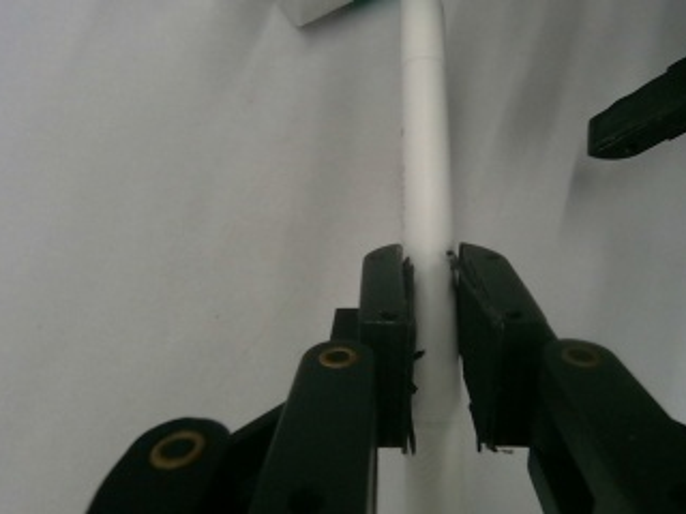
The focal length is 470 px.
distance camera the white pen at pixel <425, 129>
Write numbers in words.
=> eleven centimetres
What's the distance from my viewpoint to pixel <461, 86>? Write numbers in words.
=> nineteen centimetres
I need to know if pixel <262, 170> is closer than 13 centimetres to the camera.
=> no
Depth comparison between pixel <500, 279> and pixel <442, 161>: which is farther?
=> pixel <442, 161>
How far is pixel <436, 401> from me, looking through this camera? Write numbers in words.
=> nine centimetres
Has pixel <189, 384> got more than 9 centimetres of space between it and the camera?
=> yes
